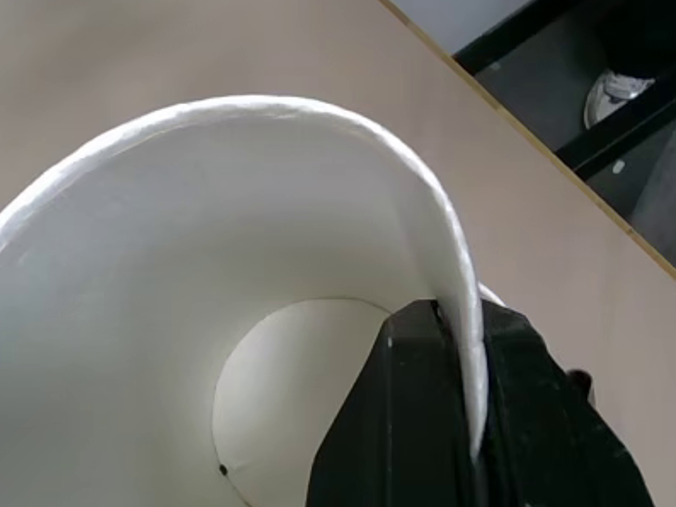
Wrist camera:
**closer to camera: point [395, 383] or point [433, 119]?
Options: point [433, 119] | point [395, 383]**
point [395, 383]

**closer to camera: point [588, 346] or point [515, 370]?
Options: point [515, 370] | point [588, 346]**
point [515, 370]

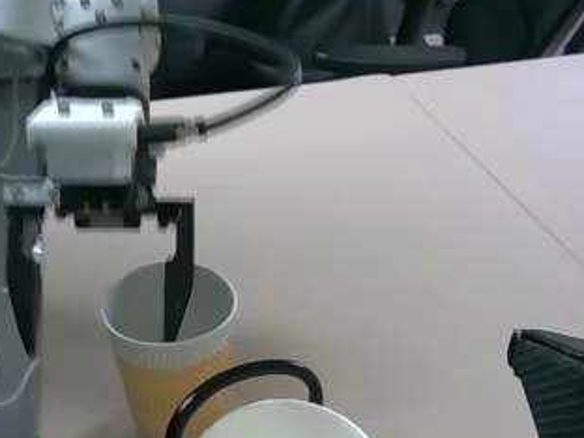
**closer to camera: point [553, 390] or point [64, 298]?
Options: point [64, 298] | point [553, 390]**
point [553, 390]

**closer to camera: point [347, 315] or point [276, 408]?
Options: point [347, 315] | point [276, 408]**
point [276, 408]

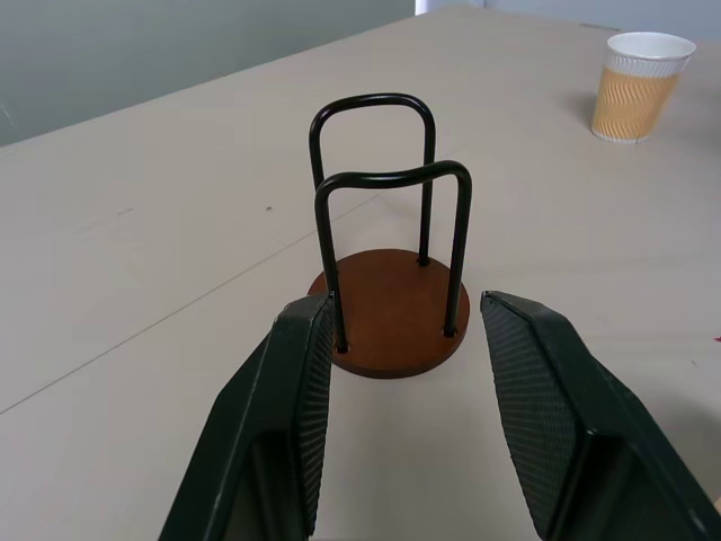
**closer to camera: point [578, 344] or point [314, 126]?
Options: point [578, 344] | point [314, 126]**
point [578, 344]

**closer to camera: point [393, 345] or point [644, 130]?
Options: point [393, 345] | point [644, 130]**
point [393, 345]

